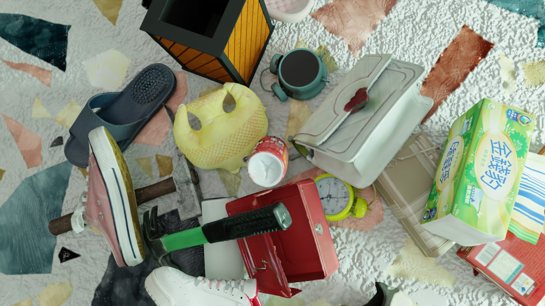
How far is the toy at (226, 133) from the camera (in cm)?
68.4
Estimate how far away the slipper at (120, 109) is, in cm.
72.7
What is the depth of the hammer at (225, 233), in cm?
59.0
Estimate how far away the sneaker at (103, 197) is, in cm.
65.5
